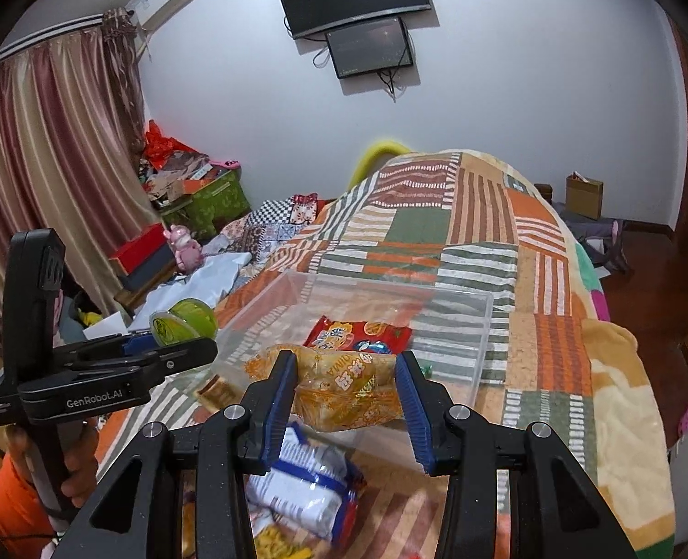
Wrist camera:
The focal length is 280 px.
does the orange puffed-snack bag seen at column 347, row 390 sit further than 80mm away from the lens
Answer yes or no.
Yes.
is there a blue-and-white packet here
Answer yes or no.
Yes.
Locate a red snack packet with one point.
column 357, row 337
